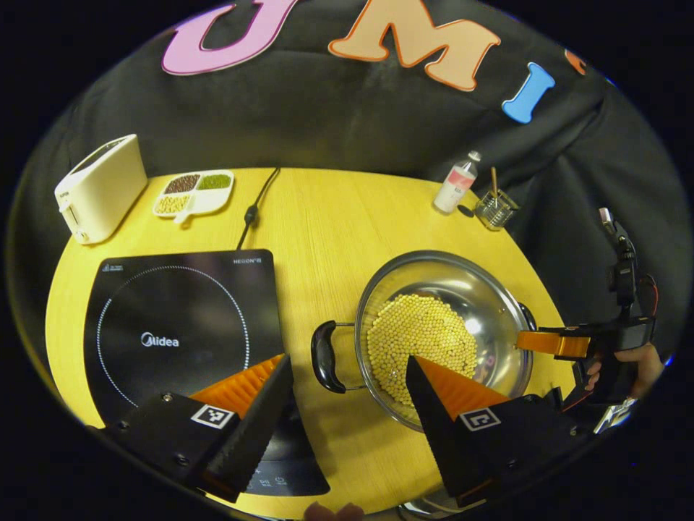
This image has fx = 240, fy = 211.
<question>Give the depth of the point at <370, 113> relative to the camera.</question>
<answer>The camera is 40 centimetres from the point at <370, 113>.</answer>
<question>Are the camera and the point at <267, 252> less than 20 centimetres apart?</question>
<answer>no</answer>
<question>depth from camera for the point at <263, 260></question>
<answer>Looks like 26 centimetres.</answer>
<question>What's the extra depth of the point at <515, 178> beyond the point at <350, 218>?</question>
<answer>Around 19 centimetres deeper.</answer>
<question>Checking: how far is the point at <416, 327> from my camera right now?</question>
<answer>Close to 28 centimetres.</answer>
